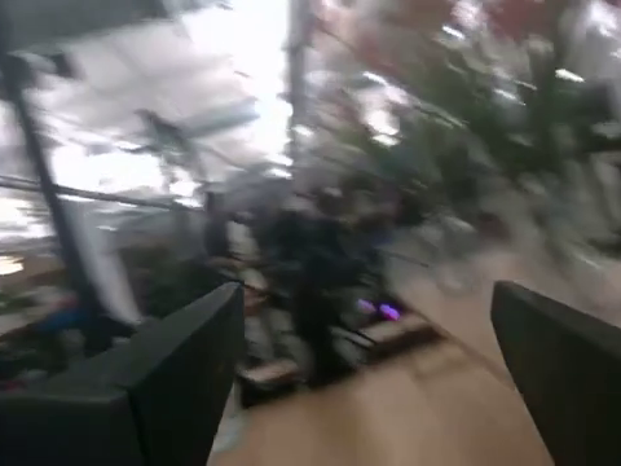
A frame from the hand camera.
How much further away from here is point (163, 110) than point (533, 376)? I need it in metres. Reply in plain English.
The depth of point (163, 110) exceeds that of point (533, 376) by 2.57 m.
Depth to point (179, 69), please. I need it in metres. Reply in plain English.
From the lens, point (179, 69) is about 2.61 m away.
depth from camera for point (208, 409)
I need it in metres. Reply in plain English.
Measured from the camera, point (208, 409) is 0.08 m away.
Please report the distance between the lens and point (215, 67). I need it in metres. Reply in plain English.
The depth of point (215, 67) is 2.61 m.
